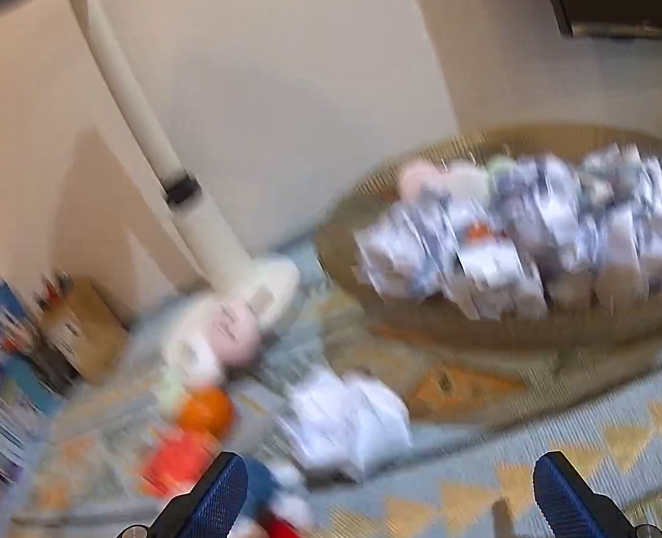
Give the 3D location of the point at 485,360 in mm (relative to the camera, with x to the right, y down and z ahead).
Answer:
(86, 49, 190)

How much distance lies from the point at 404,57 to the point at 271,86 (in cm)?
13.1

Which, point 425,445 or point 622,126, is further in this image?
point 622,126

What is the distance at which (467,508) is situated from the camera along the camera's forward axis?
0.13 meters

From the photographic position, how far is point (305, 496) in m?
0.16

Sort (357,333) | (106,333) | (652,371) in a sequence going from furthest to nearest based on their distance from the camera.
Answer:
(106,333) → (357,333) → (652,371)

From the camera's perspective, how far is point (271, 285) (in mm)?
323

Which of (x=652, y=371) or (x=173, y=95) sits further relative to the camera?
(x=173, y=95)

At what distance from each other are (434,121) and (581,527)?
0.37 metres

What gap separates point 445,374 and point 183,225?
0.26 meters

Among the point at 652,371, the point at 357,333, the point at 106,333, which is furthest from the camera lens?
the point at 106,333

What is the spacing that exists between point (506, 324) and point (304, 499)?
0.13 meters

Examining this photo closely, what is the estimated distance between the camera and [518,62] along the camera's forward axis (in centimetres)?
31.5

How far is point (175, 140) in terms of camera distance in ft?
1.16

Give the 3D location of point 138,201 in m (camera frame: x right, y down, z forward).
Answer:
(-0.229, -0.089, 0.399)

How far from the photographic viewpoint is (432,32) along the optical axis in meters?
0.31

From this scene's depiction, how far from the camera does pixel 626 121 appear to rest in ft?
1.05

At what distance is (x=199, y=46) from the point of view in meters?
0.31

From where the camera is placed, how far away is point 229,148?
0.37 meters

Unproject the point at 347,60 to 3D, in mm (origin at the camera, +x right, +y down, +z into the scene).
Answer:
(9, -209, 329)

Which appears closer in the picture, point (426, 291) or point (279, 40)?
point (426, 291)

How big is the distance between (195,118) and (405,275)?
0.29 meters

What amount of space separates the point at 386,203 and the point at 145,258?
309 millimetres
